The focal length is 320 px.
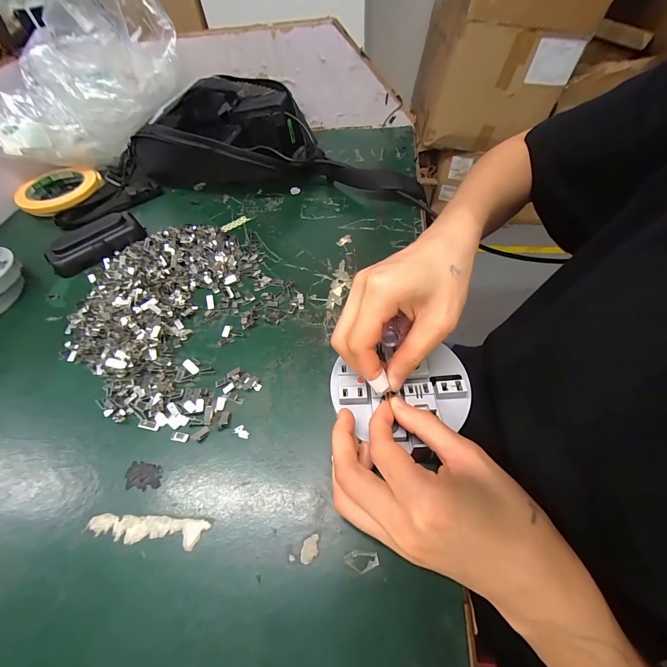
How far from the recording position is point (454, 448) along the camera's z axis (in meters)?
0.18

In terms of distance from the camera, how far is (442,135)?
1178mm

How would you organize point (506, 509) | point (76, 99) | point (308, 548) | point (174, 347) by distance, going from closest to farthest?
point (506, 509) < point (308, 548) < point (174, 347) < point (76, 99)

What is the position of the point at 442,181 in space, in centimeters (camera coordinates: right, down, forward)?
(47.5, -66.4, 138.0)

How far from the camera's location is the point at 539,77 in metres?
1.04

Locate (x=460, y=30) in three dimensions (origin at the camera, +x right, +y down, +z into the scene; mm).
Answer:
(428, -1024, 1067)

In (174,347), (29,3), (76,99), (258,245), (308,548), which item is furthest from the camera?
(29,3)

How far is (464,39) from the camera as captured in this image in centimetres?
95.8

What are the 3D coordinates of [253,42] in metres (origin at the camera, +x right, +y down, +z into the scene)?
(-0.114, -0.416, 0.450)

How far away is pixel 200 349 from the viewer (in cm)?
29.2

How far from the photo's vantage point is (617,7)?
0.97m

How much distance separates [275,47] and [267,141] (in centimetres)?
14.1

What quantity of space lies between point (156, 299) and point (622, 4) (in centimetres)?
160.3

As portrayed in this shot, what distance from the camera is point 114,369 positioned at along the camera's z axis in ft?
0.92

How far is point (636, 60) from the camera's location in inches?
42.79

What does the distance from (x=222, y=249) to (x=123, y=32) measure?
0.941 feet

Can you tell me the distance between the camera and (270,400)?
0.848 feet

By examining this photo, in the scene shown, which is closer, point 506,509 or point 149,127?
point 506,509

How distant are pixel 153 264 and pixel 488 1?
1.23m

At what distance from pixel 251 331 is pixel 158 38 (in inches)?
18.86

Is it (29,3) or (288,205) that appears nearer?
(288,205)

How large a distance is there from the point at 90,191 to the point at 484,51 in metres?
1.17

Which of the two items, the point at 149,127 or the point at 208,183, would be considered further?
the point at 208,183
